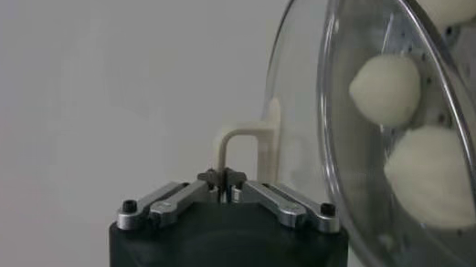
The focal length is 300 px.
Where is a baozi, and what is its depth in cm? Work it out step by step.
Pixel: (386, 87)
Opposite edges: (368, 119), (409, 58)
Size in the image = √((409 - 368)² + (119 - 58)²) = 73 px
Real size ≈ 7.0 cm
Depth = focal length × real size / size in the image = 300 × 7.0 / 73 = 28.8 cm
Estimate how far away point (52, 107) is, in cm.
54.5
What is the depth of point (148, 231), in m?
0.14
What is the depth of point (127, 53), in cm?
52.7
